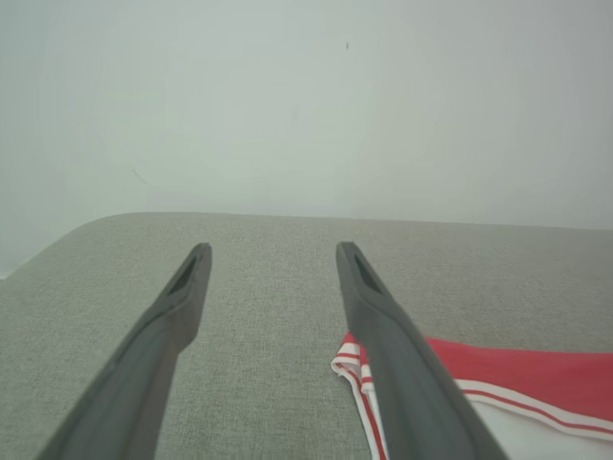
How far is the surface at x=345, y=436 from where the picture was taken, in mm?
Roughly 191 mm from the viewpoint.
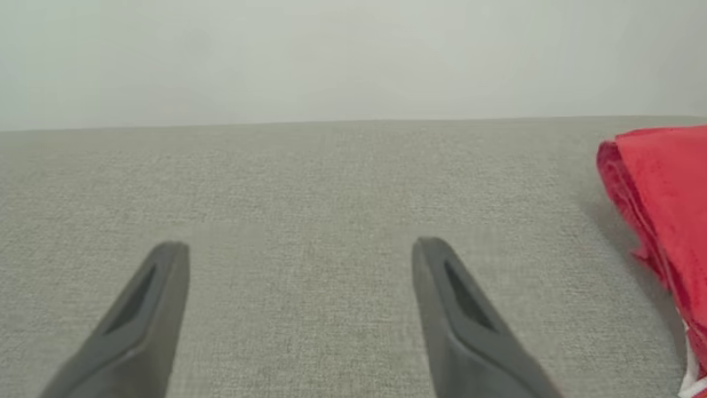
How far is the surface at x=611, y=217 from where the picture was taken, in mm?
Roughly 332 mm from the viewpoint.
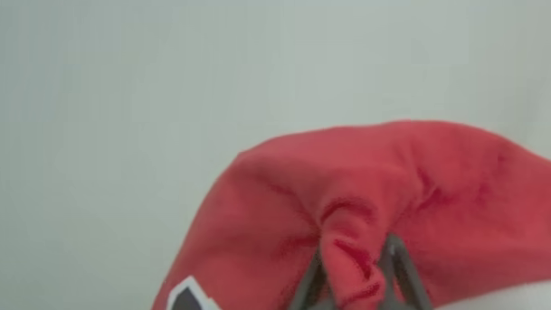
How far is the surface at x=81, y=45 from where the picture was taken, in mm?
Roughly 433 mm from the viewpoint.
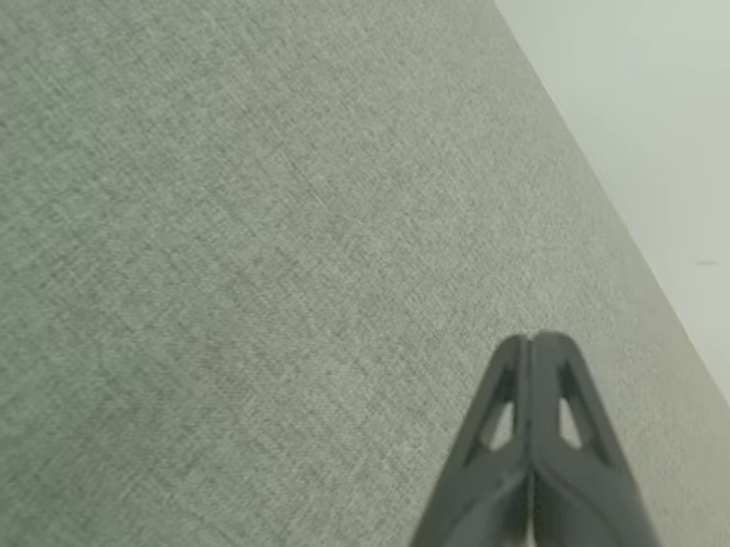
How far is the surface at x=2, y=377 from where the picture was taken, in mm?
Roughly 161 mm from the viewpoint.
